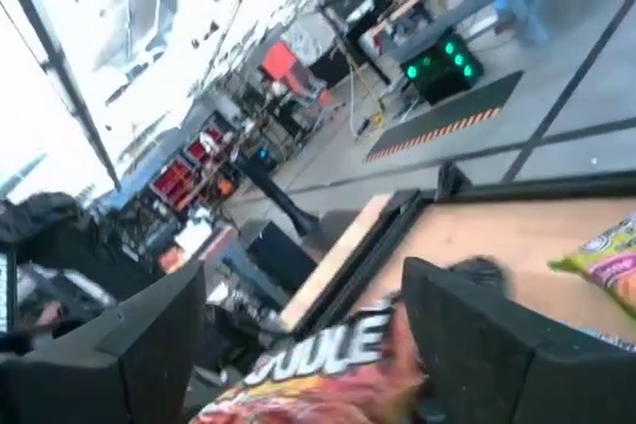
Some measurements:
What distance is the packet located at (607, 259) from the robot's fingertips?
=> 316 mm
